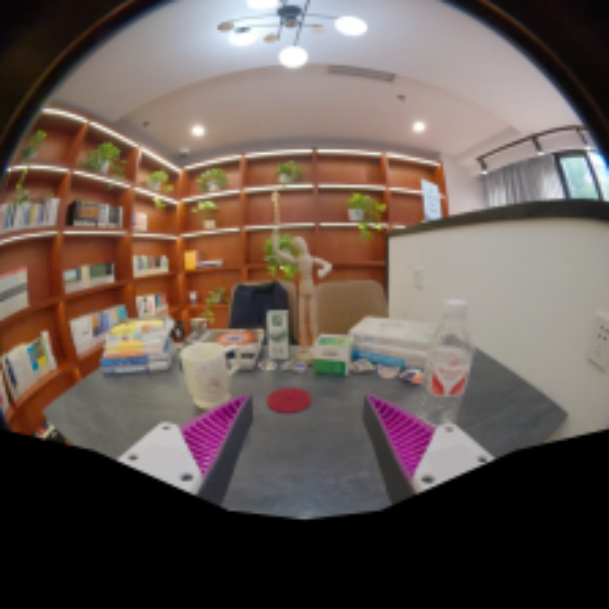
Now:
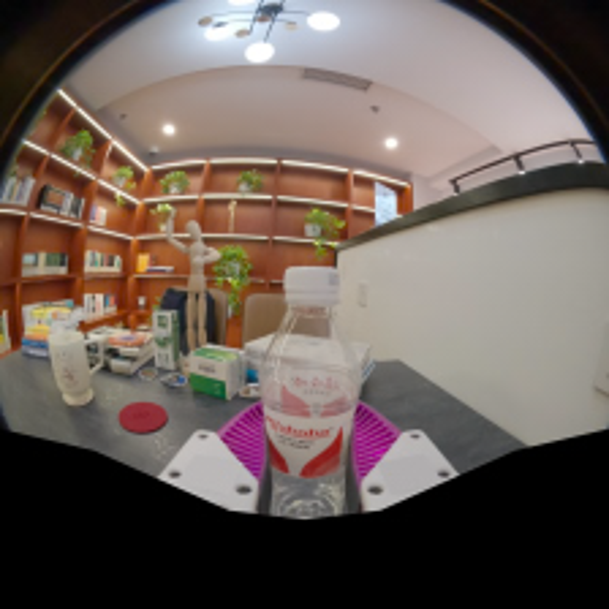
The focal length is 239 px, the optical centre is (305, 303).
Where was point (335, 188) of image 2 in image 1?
[371, 172]
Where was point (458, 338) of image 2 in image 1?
[500, 316]
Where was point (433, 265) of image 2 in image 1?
[480, 259]
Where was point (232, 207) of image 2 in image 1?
[275, 199]
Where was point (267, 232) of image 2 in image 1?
[313, 219]
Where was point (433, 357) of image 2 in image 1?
[483, 330]
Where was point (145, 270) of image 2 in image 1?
[194, 266]
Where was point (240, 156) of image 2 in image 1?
[275, 148]
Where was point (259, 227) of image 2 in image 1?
[304, 214]
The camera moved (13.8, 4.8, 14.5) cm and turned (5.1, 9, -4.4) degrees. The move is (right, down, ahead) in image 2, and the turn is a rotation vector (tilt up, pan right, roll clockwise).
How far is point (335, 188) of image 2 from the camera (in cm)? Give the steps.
Match in image 1: (371, 172)
Lens distortion: too large to triangulate
Depth ≈ 248.0 cm
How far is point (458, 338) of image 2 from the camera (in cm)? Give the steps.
Match in image 1: (500, 316)
Lens distortion: too large to triangulate
Depth ≈ 41.7 cm
